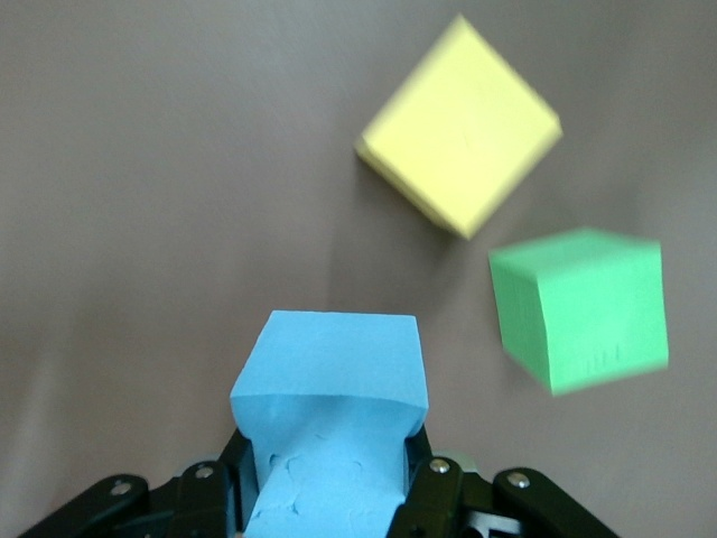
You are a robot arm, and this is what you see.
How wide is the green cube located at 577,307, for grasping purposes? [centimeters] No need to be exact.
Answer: Probably around 8 centimeters.
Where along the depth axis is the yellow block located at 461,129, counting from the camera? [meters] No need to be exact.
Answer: That's 0.18 meters.
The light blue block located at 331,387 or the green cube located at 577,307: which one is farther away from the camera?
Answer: The green cube is further away.
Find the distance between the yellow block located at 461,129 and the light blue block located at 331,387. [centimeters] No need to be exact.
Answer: The distance is about 12 centimeters.
